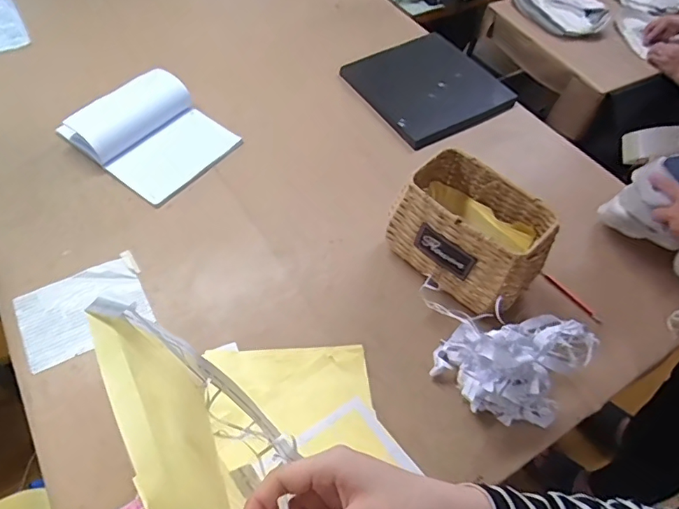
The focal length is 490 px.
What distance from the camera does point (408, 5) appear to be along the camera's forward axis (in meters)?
1.458

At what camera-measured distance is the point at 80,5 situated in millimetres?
1280

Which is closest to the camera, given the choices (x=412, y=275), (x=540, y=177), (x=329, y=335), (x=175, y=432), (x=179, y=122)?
(x=175, y=432)

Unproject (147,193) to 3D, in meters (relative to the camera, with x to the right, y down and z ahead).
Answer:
(-0.387, -0.123, 0.963)

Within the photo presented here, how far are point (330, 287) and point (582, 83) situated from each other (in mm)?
1068

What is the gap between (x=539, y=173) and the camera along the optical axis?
120.9 cm

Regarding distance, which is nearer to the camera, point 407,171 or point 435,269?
point 435,269

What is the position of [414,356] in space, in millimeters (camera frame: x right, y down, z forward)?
(121, 167, 817)

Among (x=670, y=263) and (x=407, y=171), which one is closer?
(x=670, y=263)

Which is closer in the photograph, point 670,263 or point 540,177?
point 670,263

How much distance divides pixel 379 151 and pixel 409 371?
0.522 meters

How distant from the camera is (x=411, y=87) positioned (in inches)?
47.97

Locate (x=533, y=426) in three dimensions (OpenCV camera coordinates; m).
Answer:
(0.291, 0.259, 0.762)

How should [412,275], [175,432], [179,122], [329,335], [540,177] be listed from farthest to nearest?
[540,177], [179,122], [412,275], [329,335], [175,432]

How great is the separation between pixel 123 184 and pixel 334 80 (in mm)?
587

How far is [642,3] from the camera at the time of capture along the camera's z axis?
180.1cm

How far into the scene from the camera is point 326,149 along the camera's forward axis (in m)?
1.107

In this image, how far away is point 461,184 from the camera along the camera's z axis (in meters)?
0.920

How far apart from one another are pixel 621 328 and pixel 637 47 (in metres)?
1.156

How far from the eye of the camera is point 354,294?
885 millimetres

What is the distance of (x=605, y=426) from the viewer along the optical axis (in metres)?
1.553

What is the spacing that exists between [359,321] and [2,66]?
1040 millimetres

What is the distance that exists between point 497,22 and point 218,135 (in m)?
1.062
